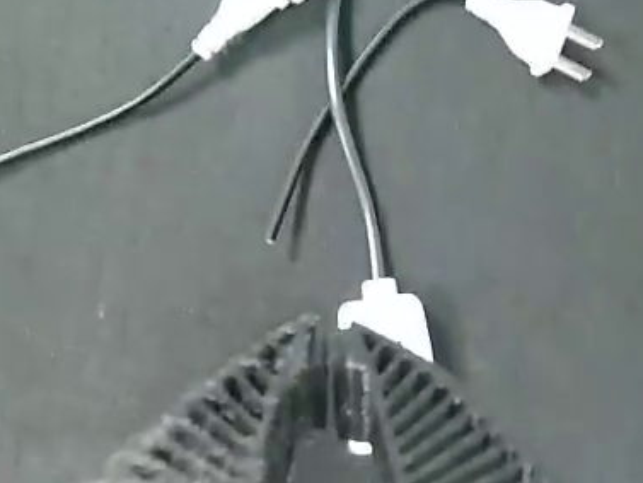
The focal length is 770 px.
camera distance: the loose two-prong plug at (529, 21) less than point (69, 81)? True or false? True.
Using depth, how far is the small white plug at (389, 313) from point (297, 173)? Around 2.7 inches, point to point.
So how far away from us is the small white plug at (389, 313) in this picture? The camera is 10.0 inches from the small white plug at (389, 313).
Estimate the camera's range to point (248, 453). It's 4.0 inches away.
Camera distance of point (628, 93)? About 10.6 inches.
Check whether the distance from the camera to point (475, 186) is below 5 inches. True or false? False.
